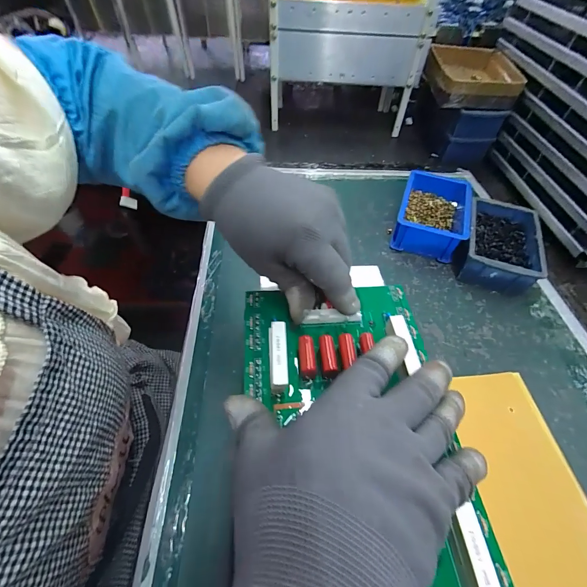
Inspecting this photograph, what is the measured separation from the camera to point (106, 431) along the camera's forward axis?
0.762ft

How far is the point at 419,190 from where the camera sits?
52.7 cm

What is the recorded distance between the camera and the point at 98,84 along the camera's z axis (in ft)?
0.809

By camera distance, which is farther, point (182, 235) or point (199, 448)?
point (182, 235)

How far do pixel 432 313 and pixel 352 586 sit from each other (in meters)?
0.357

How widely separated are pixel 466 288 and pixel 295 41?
1.803 ft

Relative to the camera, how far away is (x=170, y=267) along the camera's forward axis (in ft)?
3.450

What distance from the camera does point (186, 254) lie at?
1.062 meters

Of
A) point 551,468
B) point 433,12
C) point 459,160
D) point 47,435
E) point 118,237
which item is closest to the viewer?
point 47,435

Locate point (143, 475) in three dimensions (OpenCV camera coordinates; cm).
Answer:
(-16.1, 19.6, 33.4)

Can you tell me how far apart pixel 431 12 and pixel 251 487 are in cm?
75.7

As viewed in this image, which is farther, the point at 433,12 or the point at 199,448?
the point at 433,12

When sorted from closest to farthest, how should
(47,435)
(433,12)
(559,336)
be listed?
(47,435) → (559,336) → (433,12)

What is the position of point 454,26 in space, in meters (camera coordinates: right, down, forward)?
(0.352, -0.584, 0.673)

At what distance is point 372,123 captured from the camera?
759mm

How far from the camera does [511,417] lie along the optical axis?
325 mm

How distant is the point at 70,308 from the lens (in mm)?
219

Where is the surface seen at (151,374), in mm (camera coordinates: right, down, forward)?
(-196, 112, 428)

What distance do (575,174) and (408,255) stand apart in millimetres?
289

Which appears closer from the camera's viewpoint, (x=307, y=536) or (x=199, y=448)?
(x=307, y=536)

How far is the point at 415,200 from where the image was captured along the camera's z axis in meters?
0.522

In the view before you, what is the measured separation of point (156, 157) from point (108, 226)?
1178 millimetres

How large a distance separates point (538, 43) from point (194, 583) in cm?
88.3
